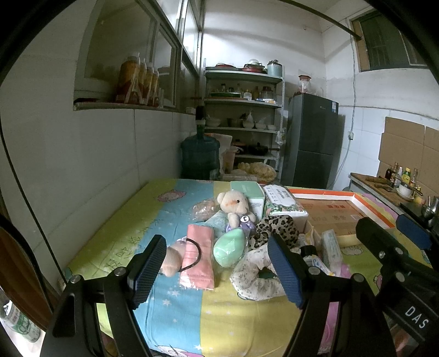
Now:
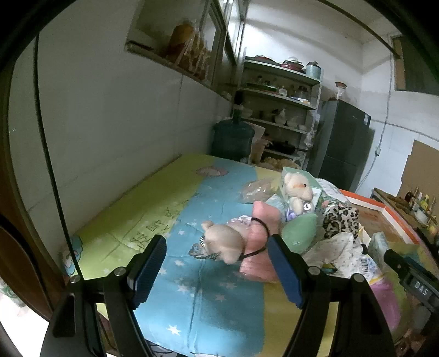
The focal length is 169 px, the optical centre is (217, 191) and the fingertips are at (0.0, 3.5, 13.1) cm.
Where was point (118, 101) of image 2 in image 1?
[79, 155]
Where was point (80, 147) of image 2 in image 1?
[56, 200]
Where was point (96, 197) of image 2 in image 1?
[77, 236]
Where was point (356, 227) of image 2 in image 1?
[292, 232]
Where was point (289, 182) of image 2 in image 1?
[222, 201]
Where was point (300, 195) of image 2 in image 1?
[234, 210]
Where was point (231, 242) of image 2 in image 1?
[169, 261]
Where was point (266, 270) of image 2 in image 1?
[200, 280]
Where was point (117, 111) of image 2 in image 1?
[80, 164]
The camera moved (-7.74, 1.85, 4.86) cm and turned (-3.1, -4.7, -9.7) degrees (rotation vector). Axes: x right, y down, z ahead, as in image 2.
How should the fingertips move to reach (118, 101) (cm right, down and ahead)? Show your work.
In image 1: (79, 155)
Lens distortion: too large to triangulate
Estimated depth ~ 20.9 cm
Right of the camera ~ -16.0 cm
Down from the camera ~ -14.6 cm
From the fingertips = (right, down, depth) - fingertips = (-16.0, -14.6, 20.9) - (0.0, 3.5, 13.1) = (-16.0, -18.1, 7.8) cm
Would closing now pinch that exact spot? no
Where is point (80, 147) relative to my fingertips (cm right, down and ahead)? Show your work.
In image 1: (56, 200)
Lens distortion: too large to triangulate
Estimated depth ~ 16.2 cm
Right of the camera ~ -18.2 cm
Down from the camera ~ -5.9 cm
From the fingertips = (right, down, depth) - fingertips = (-18.2, -5.9, 16.2) - (0.0, 3.5, 13.1) = (-18.2, -9.4, 3.1) cm
Would closing now pinch that exact spot? no
